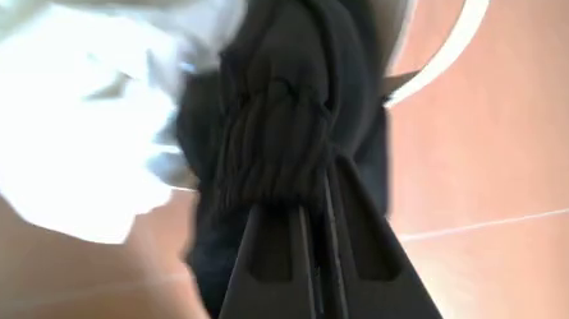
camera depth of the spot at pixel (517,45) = 687 millimetres.
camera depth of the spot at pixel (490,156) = 702 millimetres.
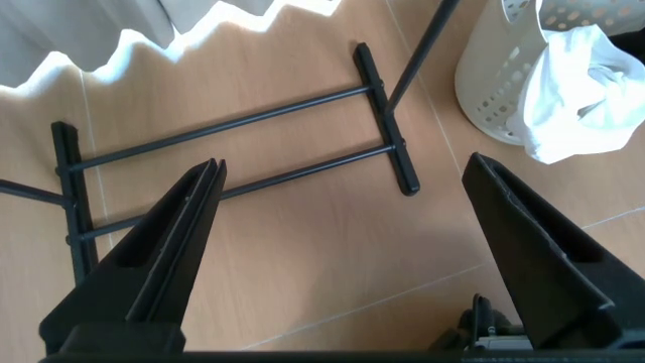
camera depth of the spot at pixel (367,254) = 763 millimetres.
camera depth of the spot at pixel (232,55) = 866 millimetres.
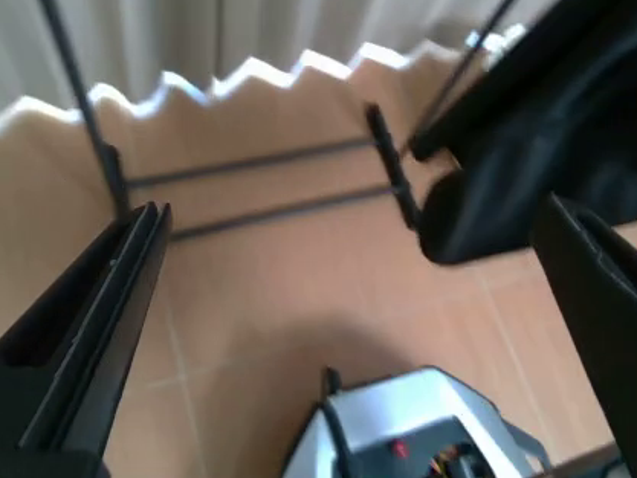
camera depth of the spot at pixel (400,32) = 1526 millimetres.
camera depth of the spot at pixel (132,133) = 1348 millimetres.
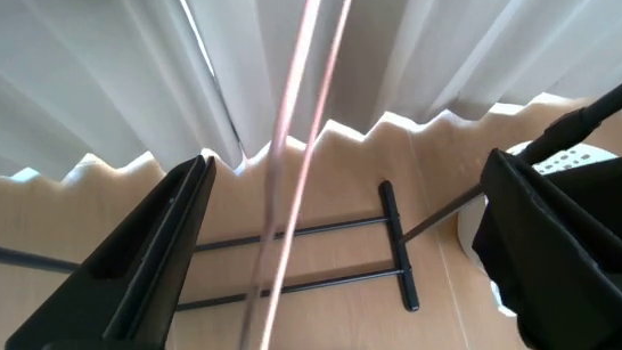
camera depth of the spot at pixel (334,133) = 1304 millimetres.
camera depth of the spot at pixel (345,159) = 1275 millimetres.
